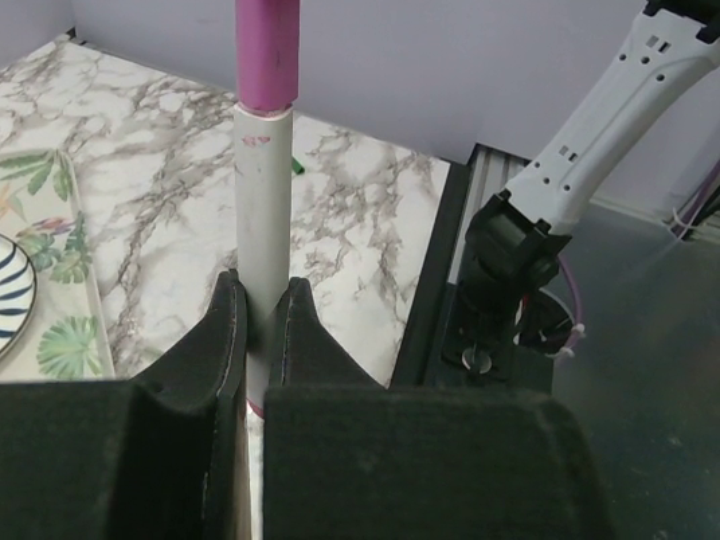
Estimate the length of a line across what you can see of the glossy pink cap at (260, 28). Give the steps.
Real size ≈ 1.2 cm
Endpoints: (235, 28), (298, 28)
Apparent size = 298 - 235 = 63 px
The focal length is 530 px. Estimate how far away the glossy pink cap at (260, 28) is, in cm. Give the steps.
Distance = focal length × real size / apparent size = 530 × 1.2 / 63 = 10.1 cm
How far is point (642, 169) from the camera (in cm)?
73.5
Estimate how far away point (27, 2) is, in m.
0.839
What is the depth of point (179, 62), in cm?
92.4
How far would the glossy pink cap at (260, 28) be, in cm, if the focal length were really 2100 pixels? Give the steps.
Distance = focal length × real size / apparent size = 2100 × 1.2 / 63 = 40.0 cm
